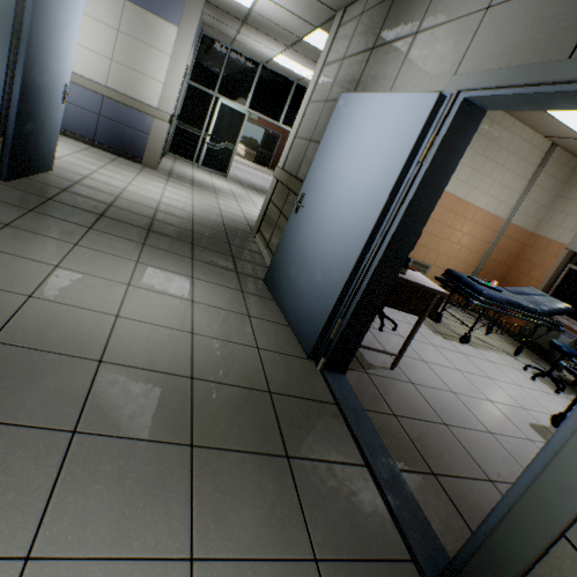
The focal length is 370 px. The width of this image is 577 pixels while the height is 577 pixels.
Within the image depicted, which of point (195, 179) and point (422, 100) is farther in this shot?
point (195, 179)

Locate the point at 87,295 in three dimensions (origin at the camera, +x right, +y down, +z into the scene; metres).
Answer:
(-1.37, 0.05, 2.52)

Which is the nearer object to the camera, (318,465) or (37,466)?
(37,466)

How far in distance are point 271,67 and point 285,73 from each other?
414mm

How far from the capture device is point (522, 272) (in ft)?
23.1

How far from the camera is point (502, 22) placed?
81.6 inches

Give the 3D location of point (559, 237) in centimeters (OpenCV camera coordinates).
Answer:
(482, -91, 657)

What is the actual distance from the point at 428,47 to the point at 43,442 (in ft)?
11.0

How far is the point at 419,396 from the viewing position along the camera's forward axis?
316cm

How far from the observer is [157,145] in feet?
24.6

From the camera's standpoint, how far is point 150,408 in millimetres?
1843

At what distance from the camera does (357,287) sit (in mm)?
2665

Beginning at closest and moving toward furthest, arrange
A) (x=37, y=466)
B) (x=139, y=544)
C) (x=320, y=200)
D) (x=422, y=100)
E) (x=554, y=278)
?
(x=139, y=544) < (x=37, y=466) < (x=422, y=100) < (x=320, y=200) < (x=554, y=278)

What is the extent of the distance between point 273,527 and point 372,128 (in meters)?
2.67

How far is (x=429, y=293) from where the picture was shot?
3.15 metres

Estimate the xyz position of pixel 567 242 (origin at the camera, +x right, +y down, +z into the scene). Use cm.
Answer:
(485, -80, 642)

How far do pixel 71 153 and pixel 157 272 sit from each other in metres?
4.20

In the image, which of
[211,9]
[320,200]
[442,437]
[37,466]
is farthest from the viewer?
[211,9]

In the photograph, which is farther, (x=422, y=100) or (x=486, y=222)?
(x=486, y=222)

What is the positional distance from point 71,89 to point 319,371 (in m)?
7.23

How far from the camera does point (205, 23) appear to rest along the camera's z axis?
8744 mm

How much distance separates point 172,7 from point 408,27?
5.51m

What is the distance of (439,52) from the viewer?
256 cm
